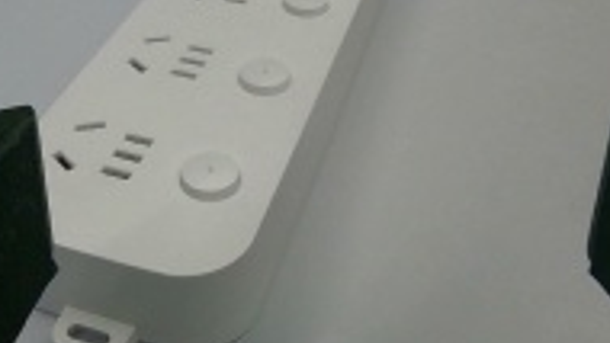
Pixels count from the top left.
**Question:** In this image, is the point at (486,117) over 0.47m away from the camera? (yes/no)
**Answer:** No.

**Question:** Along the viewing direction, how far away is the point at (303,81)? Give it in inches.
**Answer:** Roughly 8.0in.

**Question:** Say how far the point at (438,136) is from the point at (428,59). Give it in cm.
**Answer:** Roughly 4.4cm.

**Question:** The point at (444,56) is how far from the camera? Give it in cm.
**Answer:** Roughly 26.7cm.

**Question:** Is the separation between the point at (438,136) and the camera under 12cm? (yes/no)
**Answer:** No.

